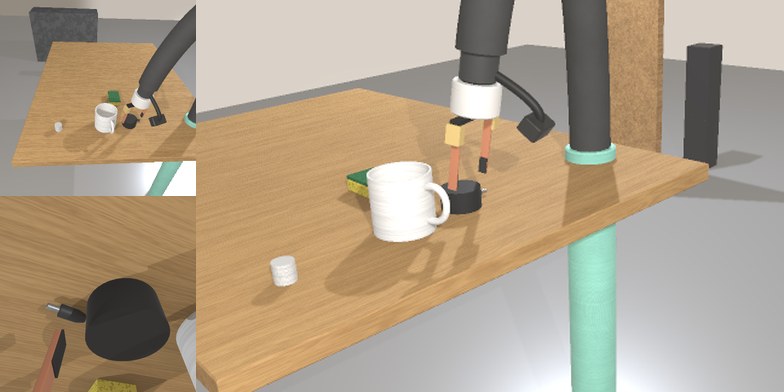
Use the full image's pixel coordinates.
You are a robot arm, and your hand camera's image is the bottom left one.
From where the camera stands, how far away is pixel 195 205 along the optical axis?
0.110 meters

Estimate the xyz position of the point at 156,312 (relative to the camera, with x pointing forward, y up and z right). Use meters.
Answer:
(0.120, -0.012, 0.038)

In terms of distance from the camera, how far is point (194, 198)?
108 millimetres

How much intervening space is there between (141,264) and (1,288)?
0.356 feet

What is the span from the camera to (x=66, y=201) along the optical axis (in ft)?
0.357

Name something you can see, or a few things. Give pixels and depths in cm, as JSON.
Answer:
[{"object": "cylinder", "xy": [125, 321], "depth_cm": 12.5}, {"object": "plug", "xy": [67, 312], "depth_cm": 15.2}]

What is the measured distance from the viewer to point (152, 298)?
132 millimetres

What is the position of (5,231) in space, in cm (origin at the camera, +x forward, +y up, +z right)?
(12.0, 3.9, -5.8)

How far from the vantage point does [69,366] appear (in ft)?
0.723

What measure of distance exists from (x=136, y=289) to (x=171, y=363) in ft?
0.444

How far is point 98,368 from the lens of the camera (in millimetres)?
224

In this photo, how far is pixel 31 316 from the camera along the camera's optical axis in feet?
0.549

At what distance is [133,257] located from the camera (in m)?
0.131
